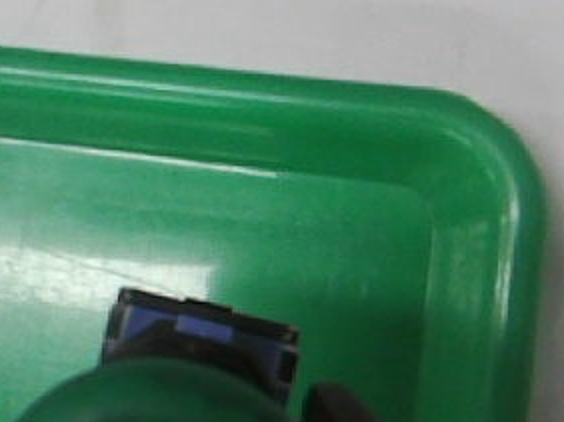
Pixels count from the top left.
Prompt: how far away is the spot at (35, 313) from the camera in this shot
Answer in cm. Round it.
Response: It's about 26 cm away.

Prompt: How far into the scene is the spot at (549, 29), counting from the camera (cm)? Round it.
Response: Depth: 26 cm.

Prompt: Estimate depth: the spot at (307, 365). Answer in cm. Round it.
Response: Roughly 26 cm.

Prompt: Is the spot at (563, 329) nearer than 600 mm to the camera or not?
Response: Yes

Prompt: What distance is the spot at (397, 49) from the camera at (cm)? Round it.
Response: It's roughly 26 cm from the lens.

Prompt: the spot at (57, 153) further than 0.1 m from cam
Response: Yes

